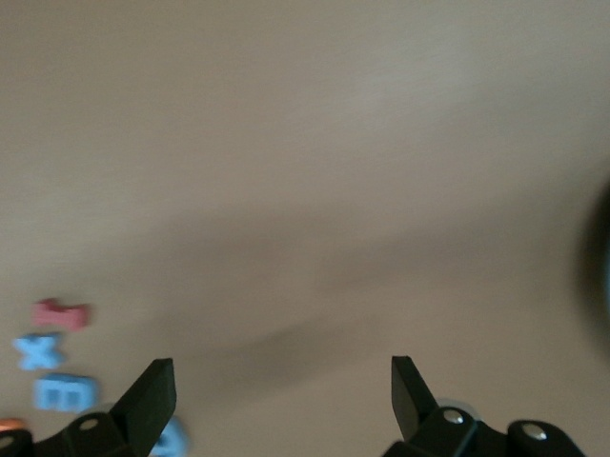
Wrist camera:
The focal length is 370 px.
Seen from the camera, the blue letters at [64, 390] lies at a depth of 25.8 cm.
Along its longest axis, the blue letters at [64, 390] measures 4.4 cm.
The physical width of the blue letters at [64, 390] comes out to 2.6 cm.
